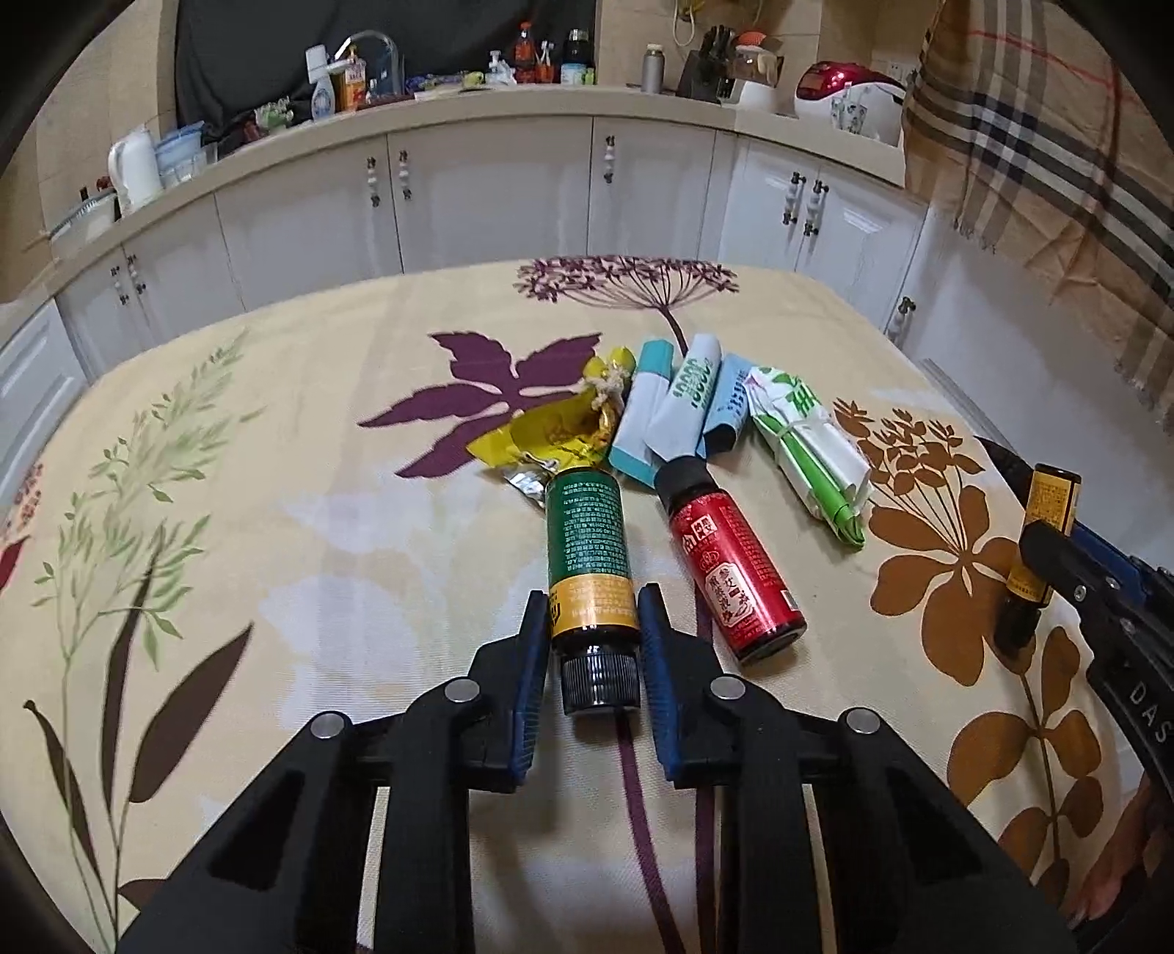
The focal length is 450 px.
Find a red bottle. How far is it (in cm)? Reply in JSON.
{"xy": [752, 604], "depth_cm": 11.6}
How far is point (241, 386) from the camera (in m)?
0.209
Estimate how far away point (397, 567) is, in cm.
14.0
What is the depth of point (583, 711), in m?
0.104
